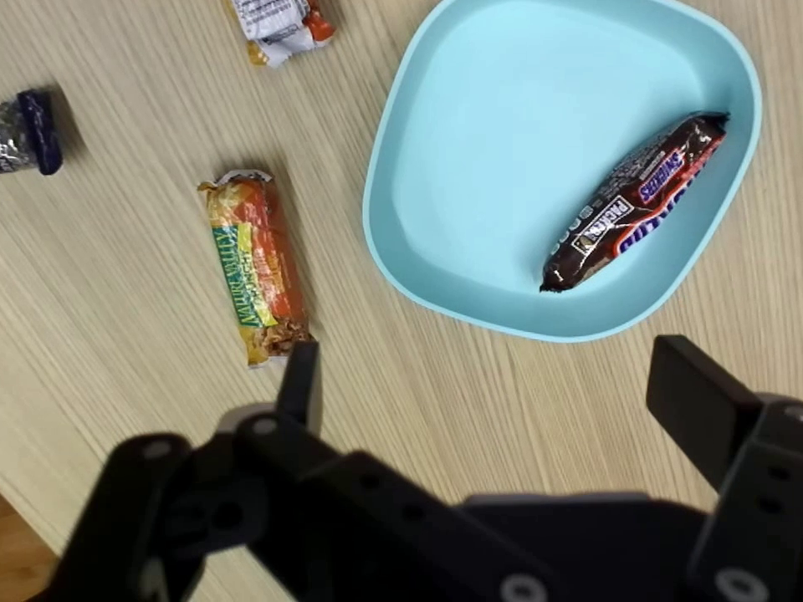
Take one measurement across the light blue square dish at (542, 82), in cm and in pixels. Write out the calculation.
Actual size ≈ 18.6 cm
Edges: (386, 106), (726, 208)
Size in pixels = √((726 − 386)² + (208 − 106)²) = 355 px
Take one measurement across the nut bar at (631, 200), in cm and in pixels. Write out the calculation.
Actual size ≈ 3.7 cm
Edges: (606, 179), (659, 224)
Size in pixels = √((659 − 606)² + (224 − 179)²) = 70 px
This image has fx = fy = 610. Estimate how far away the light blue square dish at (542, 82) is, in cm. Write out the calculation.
Depth = focal length × actual size / size in pixels = 610 × 18.6 / 355 = 32.0 cm
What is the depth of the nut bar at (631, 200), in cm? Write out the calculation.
Depth = focal length × actual size / size in pixels = 610 × 3.7 / 70 = 32.2 cm
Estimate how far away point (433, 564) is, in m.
0.07
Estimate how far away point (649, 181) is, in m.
0.32
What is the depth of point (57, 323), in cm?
40.7
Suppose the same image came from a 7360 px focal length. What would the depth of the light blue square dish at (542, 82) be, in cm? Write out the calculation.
Depth = focal length × actual size / size in pixels = 7360 × 18.6 / 355 = 385.6 cm
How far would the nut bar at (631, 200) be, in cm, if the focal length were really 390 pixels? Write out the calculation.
Depth = focal length × actual size / size in pixels = 390 × 3.7 / 70 = 20.6 cm
